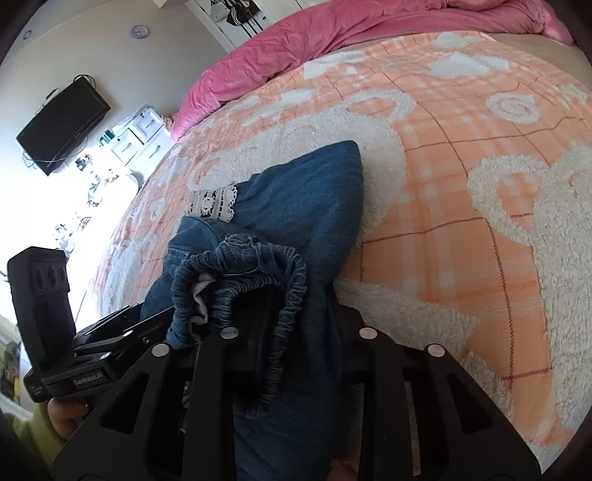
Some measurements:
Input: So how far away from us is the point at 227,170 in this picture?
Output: 0.314 m
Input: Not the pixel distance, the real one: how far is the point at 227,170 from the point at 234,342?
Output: 0.287 m
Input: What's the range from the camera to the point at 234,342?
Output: 0.072 m
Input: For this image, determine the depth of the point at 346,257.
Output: 0.122 m
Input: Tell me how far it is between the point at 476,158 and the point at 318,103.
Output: 0.244 m
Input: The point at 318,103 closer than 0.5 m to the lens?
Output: yes
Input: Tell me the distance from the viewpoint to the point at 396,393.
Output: 0.047 m
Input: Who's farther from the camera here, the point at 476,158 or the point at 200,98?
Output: the point at 200,98
